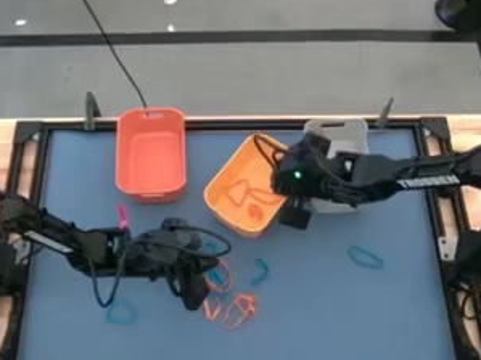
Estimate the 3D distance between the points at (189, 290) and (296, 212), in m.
0.252
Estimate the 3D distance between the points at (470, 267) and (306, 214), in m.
0.306
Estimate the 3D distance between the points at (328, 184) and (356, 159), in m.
0.060
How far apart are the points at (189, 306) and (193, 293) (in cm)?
3.2
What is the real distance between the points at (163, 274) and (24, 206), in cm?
29.1
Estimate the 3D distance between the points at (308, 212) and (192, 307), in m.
0.285
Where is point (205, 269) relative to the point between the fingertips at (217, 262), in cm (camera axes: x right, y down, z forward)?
-2.4, 0.9, -2.9
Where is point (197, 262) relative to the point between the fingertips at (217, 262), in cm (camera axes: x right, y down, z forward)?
-3.8, -0.8, -6.4
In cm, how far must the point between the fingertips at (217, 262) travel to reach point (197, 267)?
8.1
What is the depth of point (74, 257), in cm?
82.9
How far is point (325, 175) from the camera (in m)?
0.859
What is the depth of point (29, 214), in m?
0.732
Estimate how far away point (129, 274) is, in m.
0.886
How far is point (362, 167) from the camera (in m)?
0.827
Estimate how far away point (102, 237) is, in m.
0.858
